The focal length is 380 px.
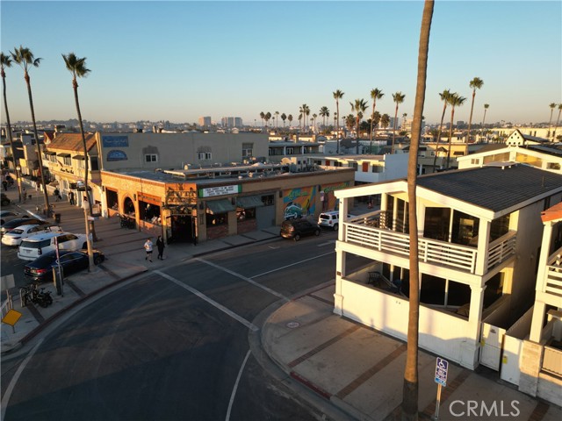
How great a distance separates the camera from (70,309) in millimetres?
17547

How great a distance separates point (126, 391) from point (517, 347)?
12.0 meters

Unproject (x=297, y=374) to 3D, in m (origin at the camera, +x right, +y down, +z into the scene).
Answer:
(0.53, 5.33, 12.27)

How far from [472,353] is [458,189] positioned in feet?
18.9

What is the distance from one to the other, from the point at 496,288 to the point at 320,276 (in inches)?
354

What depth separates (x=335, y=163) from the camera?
51.7m

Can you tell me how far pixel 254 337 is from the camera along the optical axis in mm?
14930

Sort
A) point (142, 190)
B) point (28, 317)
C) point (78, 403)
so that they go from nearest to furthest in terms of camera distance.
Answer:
point (78, 403) → point (28, 317) → point (142, 190)

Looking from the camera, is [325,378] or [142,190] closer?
[325,378]

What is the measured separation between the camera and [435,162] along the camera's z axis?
5816 centimetres

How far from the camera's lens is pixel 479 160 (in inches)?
1155

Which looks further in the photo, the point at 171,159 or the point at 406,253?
the point at 171,159

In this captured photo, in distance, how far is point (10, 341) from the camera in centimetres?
1442

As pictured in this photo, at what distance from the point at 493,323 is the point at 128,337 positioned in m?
13.7

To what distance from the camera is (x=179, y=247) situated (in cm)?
2750

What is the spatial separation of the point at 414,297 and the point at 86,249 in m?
23.9

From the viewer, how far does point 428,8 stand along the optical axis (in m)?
8.30

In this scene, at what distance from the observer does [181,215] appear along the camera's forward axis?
28.1 metres

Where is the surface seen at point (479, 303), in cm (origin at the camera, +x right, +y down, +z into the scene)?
(643, 301, 1223)

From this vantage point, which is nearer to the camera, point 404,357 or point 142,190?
point 404,357

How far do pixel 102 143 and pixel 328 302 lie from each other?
2963 cm

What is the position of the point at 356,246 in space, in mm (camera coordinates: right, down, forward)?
(3154, 1513, 15641)

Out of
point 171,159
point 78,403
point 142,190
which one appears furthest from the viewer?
point 171,159
